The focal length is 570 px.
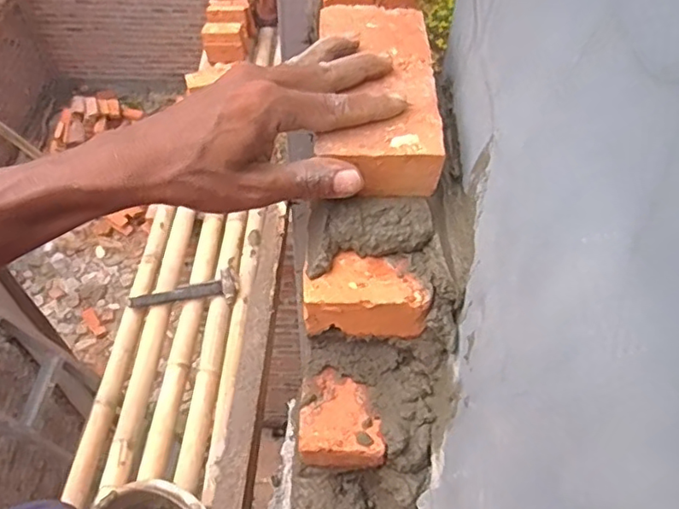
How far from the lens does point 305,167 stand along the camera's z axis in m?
0.334

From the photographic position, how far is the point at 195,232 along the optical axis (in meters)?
1.862

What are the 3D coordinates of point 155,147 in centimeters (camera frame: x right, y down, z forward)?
(-10.3, -6.0, 31.9)

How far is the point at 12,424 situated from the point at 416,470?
2.212 meters

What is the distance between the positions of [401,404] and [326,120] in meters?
0.187

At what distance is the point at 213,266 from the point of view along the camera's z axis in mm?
1745

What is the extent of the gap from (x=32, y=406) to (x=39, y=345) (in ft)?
0.926

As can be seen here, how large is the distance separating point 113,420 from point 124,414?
0.100ft

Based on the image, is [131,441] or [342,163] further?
[131,441]

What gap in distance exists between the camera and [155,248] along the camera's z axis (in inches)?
69.32

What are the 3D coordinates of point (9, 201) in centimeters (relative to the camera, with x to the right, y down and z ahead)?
(-17.9, -2.9, 31.0)

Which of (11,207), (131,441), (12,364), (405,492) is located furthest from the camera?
(12,364)

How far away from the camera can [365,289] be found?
0.349 metres

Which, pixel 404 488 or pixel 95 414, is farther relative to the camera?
pixel 95 414

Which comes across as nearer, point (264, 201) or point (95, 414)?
point (264, 201)

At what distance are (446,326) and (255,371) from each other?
0.283 meters

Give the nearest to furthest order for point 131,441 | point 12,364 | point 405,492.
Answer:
point 405,492 < point 131,441 < point 12,364

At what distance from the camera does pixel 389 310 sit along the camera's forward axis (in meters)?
0.350

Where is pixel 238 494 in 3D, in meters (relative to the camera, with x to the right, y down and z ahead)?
(-0.096, 0.227, 0.541)

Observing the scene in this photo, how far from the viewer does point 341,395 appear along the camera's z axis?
14.95 inches

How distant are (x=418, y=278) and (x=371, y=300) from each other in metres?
0.033

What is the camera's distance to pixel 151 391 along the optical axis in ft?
4.942

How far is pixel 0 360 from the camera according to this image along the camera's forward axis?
228.2cm
